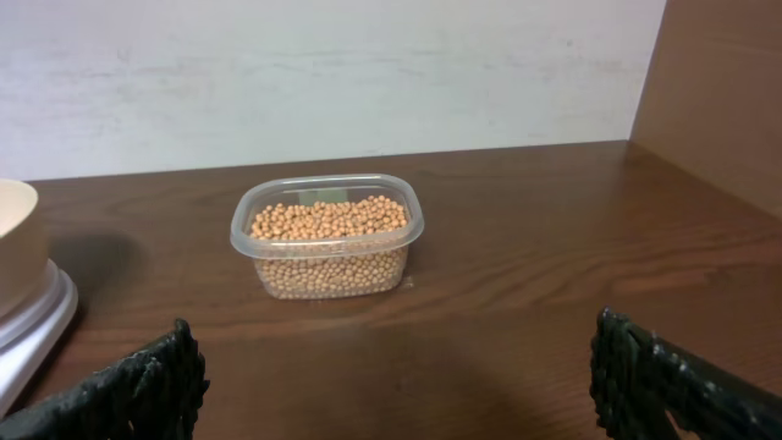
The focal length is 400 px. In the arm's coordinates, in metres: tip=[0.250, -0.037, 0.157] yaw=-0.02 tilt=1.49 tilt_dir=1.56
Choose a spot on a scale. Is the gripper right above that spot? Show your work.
Scale: at (33, 324)
Where the gripper would land: below the picture
Error right in the picture ≈ -0.262 m
Error up in the picture ≈ 0.146 m
Picture right, in the arm's axes = (cos(yaw), sin(yaw)) = (cos(-0.02), sin(-0.02)) = (1.000, -0.020)
Picture up, in the arm's axes = (-sin(yaw), cos(yaw)) = (0.020, 1.000)
Move = error right * picture right + error up * picture up = -0.262 * (1.000, -0.020) + 0.146 * (0.020, 1.000) = (-0.259, 0.151) m
New position = tip + move = (0.250, -0.037) + (-0.259, 0.151) = (-0.009, 0.114) m
Distance to move = sqrt((-0.259)^2 + 0.151^2) = 0.300 m
Lined up (within 0.02 m)? 0.300 >= 0.02, so no
